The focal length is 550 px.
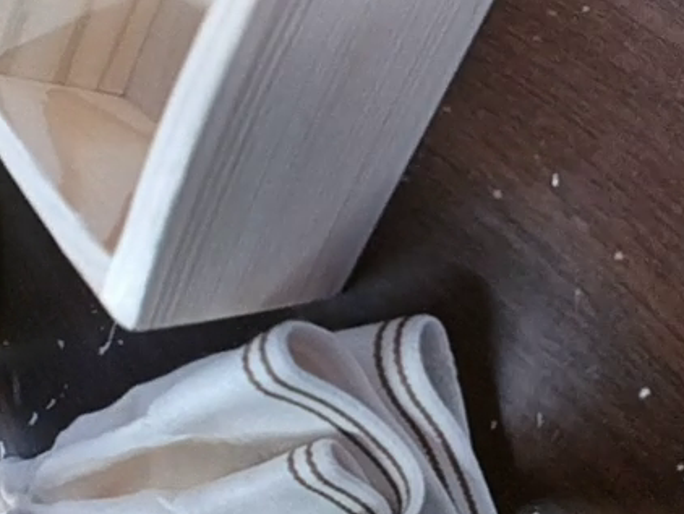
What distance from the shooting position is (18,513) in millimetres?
166

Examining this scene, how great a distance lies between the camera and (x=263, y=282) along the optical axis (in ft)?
0.279

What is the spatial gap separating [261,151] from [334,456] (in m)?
0.051

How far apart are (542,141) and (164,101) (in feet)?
0.309

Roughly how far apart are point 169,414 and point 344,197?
0.062 metres

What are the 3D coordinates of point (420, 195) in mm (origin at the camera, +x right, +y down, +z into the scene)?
(14, -11, 98)

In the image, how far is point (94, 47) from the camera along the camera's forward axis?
5.03 inches

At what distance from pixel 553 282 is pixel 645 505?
4.2cm

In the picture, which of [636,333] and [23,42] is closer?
[636,333]

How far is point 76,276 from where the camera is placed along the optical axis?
0.167m

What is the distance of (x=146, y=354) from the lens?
14.6cm

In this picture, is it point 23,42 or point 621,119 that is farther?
point 23,42

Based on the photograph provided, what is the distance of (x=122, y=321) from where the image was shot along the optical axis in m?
0.068

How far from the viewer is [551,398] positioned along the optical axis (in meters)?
0.085

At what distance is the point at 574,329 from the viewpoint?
0.083 metres

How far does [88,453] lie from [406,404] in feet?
0.333

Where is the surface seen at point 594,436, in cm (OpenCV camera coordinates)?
(4.1, 3.0, 8.1)

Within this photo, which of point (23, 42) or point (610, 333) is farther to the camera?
point (23, 42)

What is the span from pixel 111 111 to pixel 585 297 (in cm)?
11.5

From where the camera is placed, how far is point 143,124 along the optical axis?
12.9 cm

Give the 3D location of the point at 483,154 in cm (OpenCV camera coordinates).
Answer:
(2.4, -1.7, 9.1)
